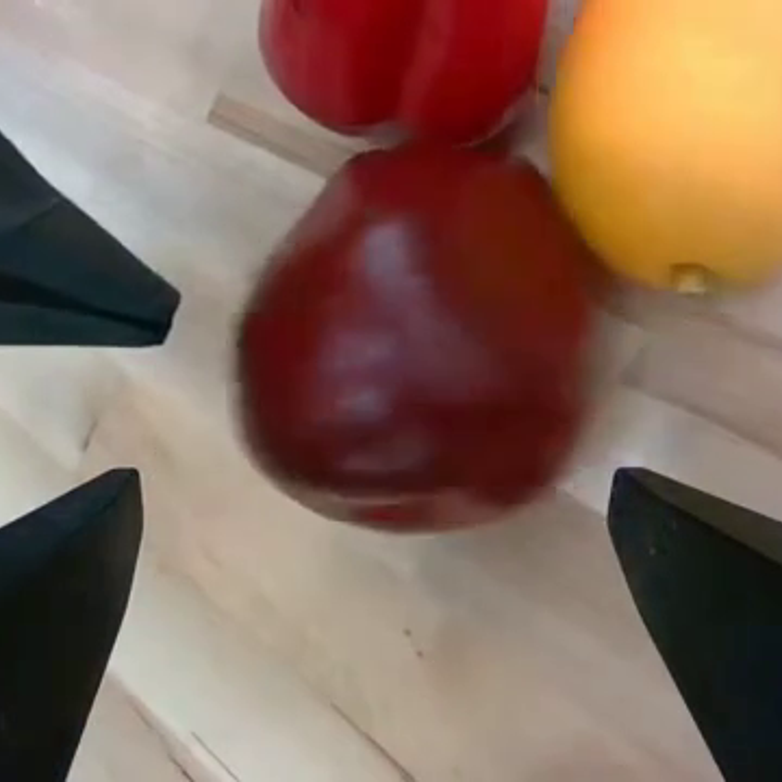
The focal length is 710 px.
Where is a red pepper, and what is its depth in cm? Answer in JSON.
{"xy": [413, 68], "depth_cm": 15.3}
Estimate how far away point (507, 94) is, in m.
0.157
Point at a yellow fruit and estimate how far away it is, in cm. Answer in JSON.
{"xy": [713, 109], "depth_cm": 12.0}
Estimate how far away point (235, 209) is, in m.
0.229
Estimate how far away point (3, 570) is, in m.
0.072
